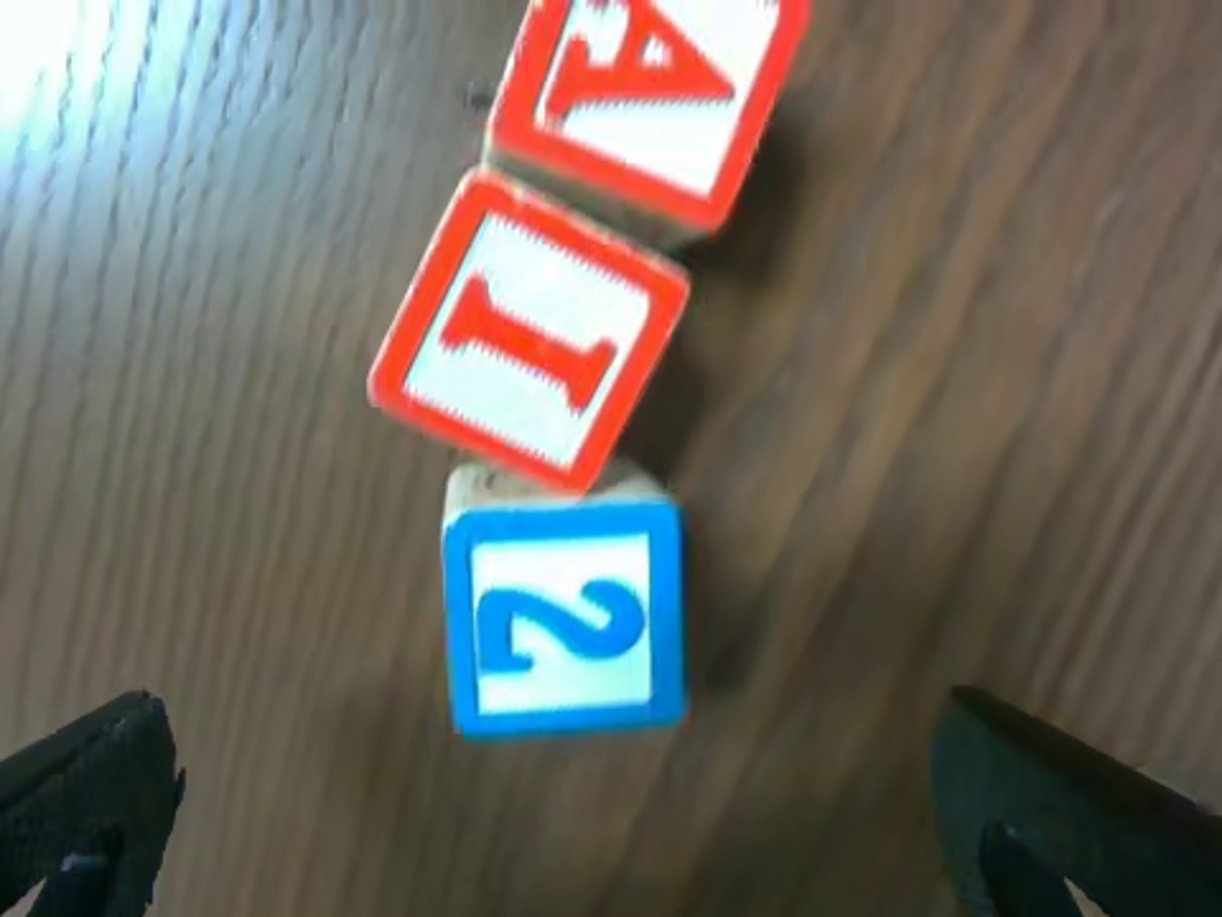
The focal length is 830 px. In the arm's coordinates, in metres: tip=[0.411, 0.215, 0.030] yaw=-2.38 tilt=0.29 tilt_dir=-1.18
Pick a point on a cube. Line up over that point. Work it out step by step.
Cube: pixel (653, 92)
Going straight down, the gripper lands at: (527, 716)
Offset right in the picture ~ 0.014 m
Offset up in the picture ~ 0.075 m
Picture right, in the arm's axes = (cos(yaw), sin(yaw)) = (cos(-2.38), sin(-2.38)) = (-0.724, -0.690)
Picture up, in the arm's axes = (-sin(yaw), cos(yaw)) = (0.690, -0.724)
Move = offset right * picture right + offset up * picture up = 0.014 * (-0.724, -0.690) + 0.075 * (0.690, -0.724) = (0.042, -0.064) m
Target = tip + move = (0.411, 0.215) + (0.042, -0.064) = (0.453, 0.151) m
Distance to move = sqrt(0.042**2 + (-0.064)**2) = 0.077 m
Lined up to begin with (within 0.02 m)? 0.077 >= 0.02, so no
